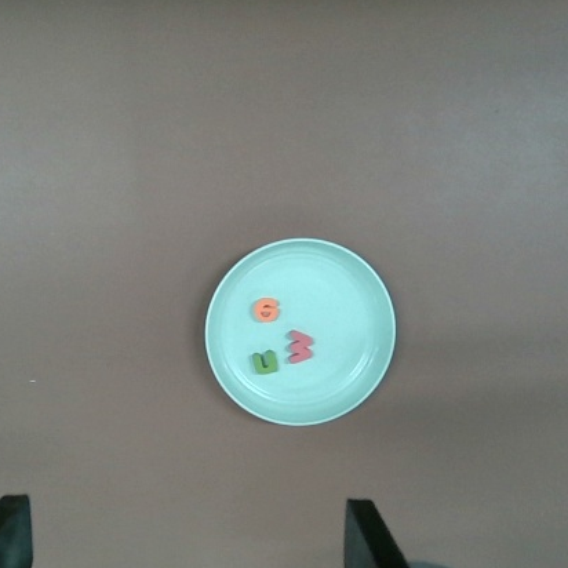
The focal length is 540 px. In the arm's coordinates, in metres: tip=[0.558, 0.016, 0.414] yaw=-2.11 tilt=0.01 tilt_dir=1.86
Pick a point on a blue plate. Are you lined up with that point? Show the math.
Blue plate: pixel (309, 287)
Spot straight below the gripper: (216, 326)
Offset right in the picture ≈ 0.100 m
Offset up in the picture ≈ 0.040 m
Picture right, in the arm's axes = (cos(yaw), sin(yaw)) = (cos(-2.11), sin(-2.11)) = (-0.513, -0.858)
Picture up, in the arm's axes = (-sin(yaw), cos(yaw)) = (0.858, -0.513)
Move = offset right × picture right + offset up × picture up = 0.100 × (-0.513, -0.858) + 0.040 × (0.858, -0.513) = (-0.017, -0.106) m
New position = tip + move = (0.558, 0.016) + (-0.017, -0.106) = (0.541, -0.090) m
Length of the move = √((-0.017)² + (-0.106)²) = 0.107 m
Lined up (within 0.02 m)? 0.107 ≥ 0.02, so no
